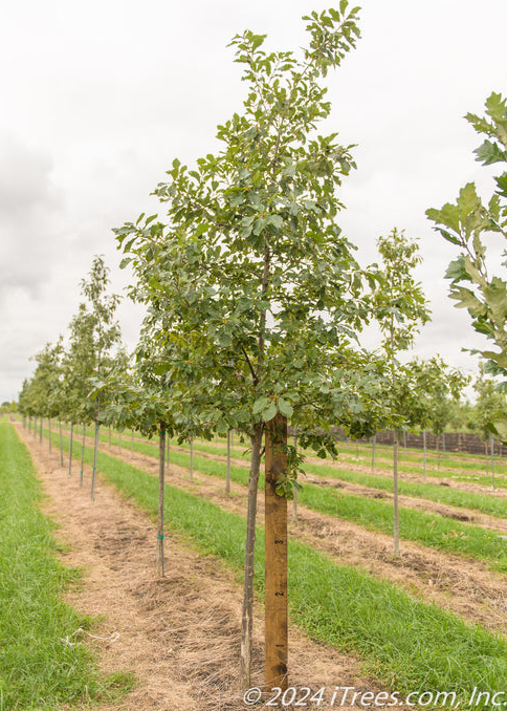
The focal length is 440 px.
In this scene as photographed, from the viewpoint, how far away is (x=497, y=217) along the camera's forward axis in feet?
5.32

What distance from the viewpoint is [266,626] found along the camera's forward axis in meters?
3.34

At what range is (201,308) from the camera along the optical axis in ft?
9.78

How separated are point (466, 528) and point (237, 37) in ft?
29.1

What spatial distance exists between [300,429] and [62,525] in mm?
7084

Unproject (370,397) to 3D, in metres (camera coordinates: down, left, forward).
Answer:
(0.30, -0.82, 3.08)

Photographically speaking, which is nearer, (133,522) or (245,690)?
(245,690)

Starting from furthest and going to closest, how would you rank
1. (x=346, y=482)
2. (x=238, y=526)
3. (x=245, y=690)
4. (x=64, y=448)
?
(x=64, y=448)
(x=346, y=482)
(x=238, y=526)
(x=245, y=690)

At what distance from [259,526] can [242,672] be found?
5276 millimetres

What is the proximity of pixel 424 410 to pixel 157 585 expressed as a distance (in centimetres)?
465

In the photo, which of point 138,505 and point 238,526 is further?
point 138,505

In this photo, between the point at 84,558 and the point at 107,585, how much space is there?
1.27 meters

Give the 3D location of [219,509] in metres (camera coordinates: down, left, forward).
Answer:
(3.49, 0.78, 9.93)

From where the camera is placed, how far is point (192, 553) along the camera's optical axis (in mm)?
7224

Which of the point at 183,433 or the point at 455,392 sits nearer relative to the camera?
the point at 183,433

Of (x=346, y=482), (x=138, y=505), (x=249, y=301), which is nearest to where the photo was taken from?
(x=249, y=301)

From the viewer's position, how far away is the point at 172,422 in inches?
145

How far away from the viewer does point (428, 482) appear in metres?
16.6

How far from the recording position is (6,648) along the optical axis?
3935 mm

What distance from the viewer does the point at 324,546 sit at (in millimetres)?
7773

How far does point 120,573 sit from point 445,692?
4.60m

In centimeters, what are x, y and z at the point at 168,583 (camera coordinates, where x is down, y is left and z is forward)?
(309, 116, 593)

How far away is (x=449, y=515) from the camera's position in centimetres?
1023
